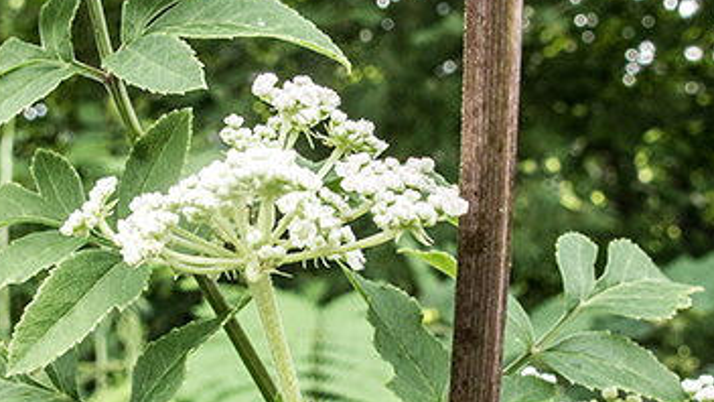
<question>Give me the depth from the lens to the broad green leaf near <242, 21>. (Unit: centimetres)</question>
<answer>32.4 centimetres</answer>
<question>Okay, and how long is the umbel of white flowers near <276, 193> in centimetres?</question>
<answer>11.0 centimetres</answer>
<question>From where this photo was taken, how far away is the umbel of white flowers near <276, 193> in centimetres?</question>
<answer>31.5 centimetres</answer>
